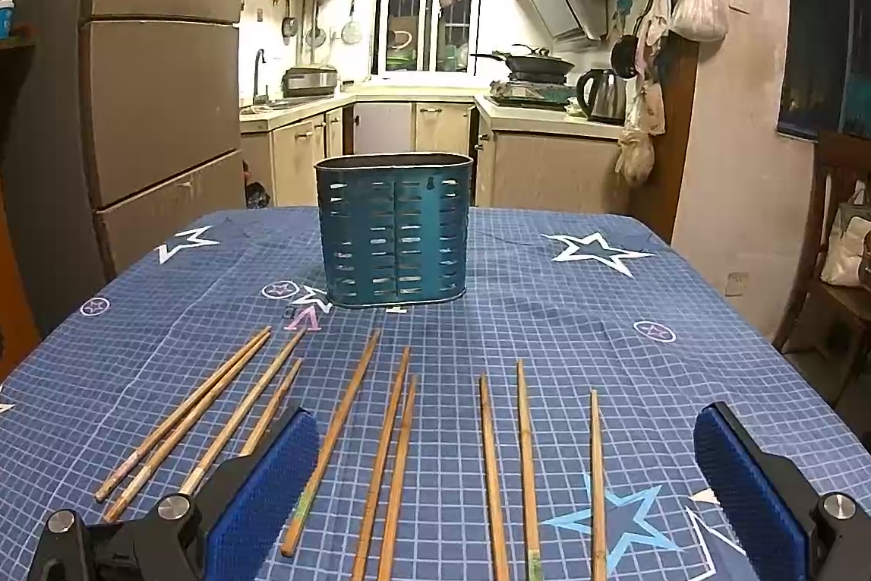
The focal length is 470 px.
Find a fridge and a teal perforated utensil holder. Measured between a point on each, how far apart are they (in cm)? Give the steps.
Fridge: at (127, 95), depth: about 61.8 cm
Teal perforated utensil holder: at (393, 215), depth: about 42.8 cm
Gap across the image: about 66.3 cm
Depth gap = 61.8 - 42.8 = 19.0 cm
Distance = sqrt(gap across the image^2 + depth gap^2) = sqrt(66.3^2 + 19.0^2) = 69.0 cm
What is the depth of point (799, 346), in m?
1.68
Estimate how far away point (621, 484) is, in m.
0.26
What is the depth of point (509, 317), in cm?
45.6
